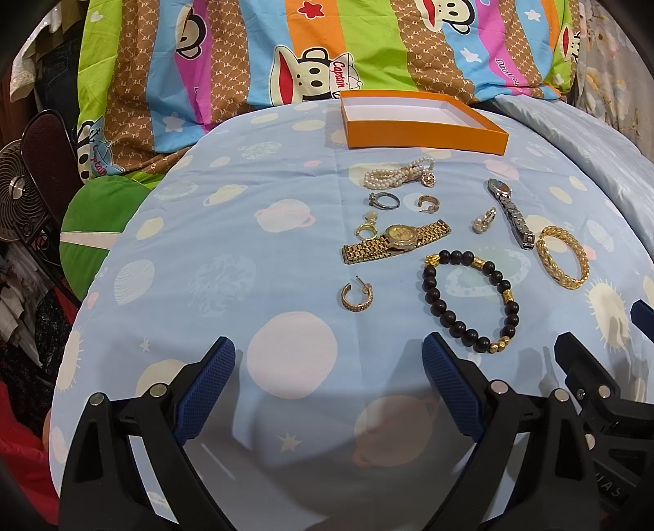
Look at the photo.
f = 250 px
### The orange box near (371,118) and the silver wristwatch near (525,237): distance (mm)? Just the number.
283

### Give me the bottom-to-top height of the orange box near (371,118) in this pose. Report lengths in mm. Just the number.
33

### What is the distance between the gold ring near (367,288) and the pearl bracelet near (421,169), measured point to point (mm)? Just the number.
131

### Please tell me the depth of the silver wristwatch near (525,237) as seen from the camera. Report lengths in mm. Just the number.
142

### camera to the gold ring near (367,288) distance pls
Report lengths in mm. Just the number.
139

